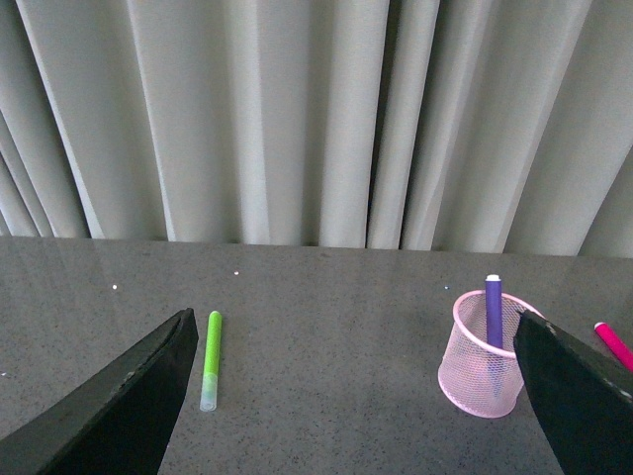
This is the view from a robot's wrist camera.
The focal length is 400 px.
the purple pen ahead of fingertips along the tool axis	9.6 in.
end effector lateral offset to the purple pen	6.6 in right.
